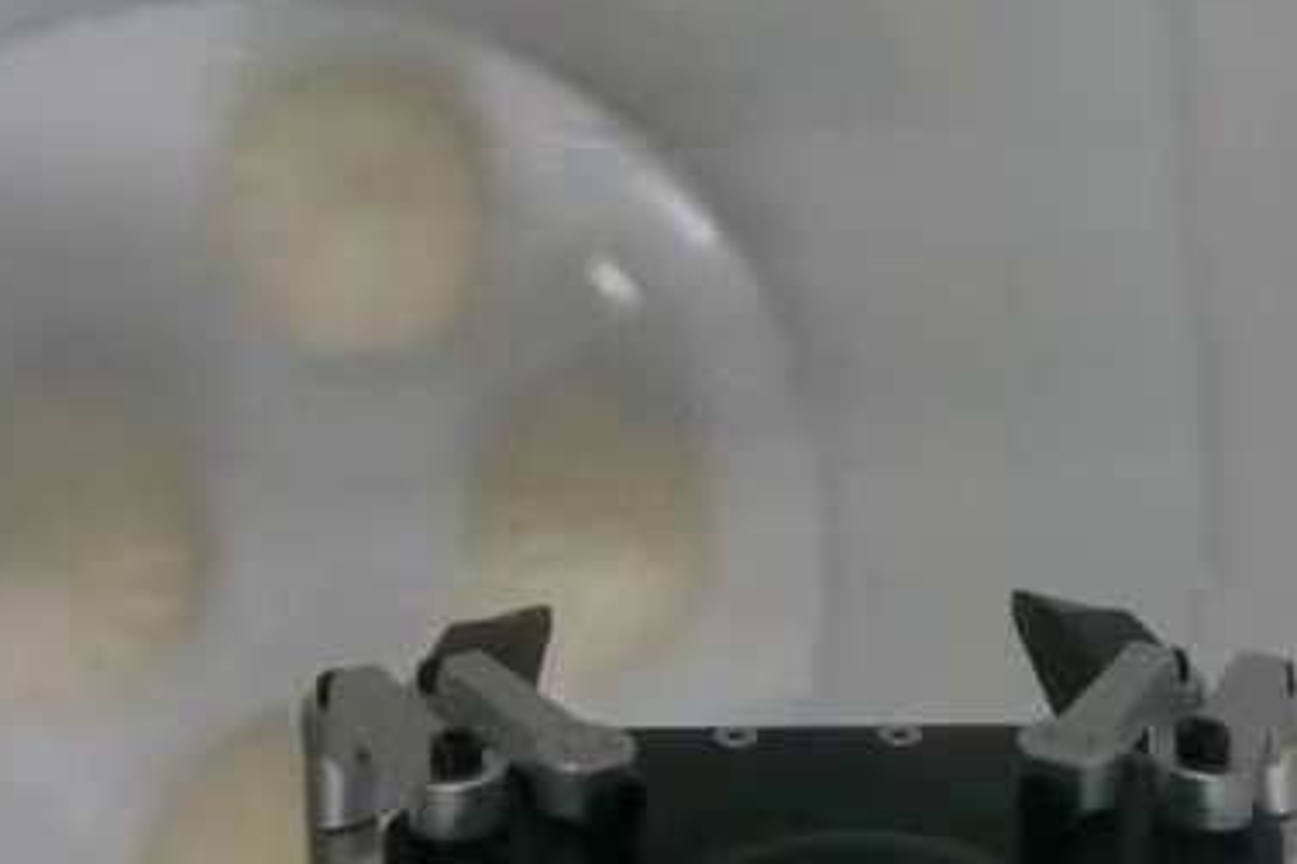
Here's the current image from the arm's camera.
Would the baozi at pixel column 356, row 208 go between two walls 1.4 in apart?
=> No
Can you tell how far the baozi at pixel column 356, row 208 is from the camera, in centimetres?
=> Close to 34.2 cm.
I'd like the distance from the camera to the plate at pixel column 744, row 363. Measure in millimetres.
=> Maybe 378 mm.
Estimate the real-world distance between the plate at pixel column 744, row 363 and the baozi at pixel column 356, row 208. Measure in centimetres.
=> Close to 13.2 cm.
